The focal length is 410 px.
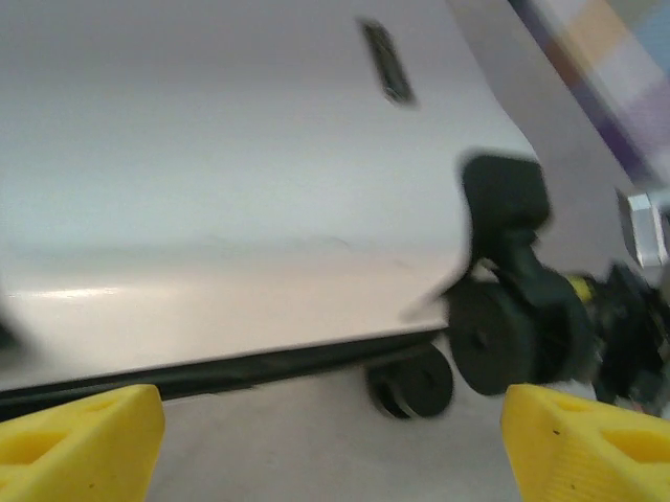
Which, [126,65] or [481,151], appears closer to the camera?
[126,65]

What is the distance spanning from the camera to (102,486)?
7.0 centimetres

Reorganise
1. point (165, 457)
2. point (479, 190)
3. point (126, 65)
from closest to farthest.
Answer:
1. point (126, 65)
2. point (479, 190)
3. point (165, 457)

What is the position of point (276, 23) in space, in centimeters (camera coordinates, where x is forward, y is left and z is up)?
(17.1, 2.2, 9.6)

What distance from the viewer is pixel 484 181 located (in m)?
0.18

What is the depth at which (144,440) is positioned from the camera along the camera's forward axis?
85 millimetres

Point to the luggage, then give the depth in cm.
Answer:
(230,188), 13.2 cm

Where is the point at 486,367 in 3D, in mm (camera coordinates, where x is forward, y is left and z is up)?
(198, -76, -56)

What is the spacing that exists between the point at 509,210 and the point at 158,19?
0.535 ft

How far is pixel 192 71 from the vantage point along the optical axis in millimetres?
146

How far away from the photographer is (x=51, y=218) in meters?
0.11

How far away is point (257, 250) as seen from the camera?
12.9cm

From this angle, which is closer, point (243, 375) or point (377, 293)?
point (377, 293)

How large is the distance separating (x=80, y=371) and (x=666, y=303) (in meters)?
0.30

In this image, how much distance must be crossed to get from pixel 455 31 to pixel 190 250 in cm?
18.6

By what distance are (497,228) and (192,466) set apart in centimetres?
25.4

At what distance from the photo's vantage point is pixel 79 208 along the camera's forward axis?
0.12 m

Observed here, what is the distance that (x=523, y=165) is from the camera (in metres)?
0.20
